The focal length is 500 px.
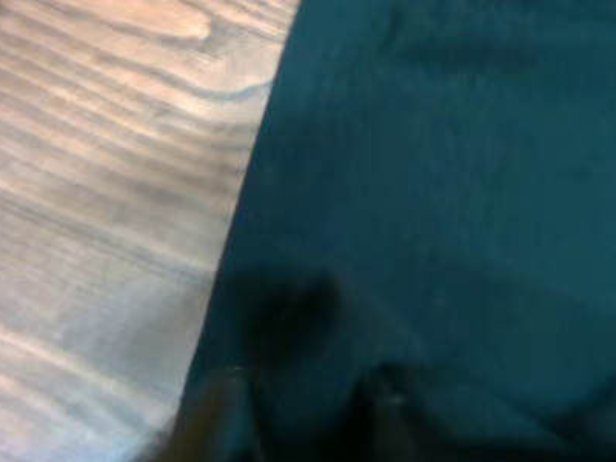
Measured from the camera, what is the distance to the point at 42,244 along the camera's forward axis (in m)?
0.165

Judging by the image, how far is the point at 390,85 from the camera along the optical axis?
0.168 m

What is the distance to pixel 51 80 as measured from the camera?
168 mm

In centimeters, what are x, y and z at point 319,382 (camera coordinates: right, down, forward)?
(0.4, 4.9, 16.3)

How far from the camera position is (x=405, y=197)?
16.6 cm

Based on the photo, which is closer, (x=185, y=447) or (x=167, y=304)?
(x=185, y=447)

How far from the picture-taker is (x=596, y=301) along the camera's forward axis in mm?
168

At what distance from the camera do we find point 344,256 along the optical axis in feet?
0.541

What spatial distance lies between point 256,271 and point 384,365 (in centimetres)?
5.2

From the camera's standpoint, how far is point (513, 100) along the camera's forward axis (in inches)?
6.69

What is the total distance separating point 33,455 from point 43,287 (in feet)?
0.175

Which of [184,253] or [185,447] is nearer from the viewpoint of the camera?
[185,447]

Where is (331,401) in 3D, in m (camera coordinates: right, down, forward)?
(0.008, 0.055, 0.163)

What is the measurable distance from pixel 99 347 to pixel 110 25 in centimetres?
10.9

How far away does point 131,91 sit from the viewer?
0.169 m

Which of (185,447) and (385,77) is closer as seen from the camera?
(185,447)

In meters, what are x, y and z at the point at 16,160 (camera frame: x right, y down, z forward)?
(-0.097, -0.023, 0.166)

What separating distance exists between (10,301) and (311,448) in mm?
109

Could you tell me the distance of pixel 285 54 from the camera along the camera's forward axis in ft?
0.562

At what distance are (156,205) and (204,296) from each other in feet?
0.112

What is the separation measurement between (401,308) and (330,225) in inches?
1.41
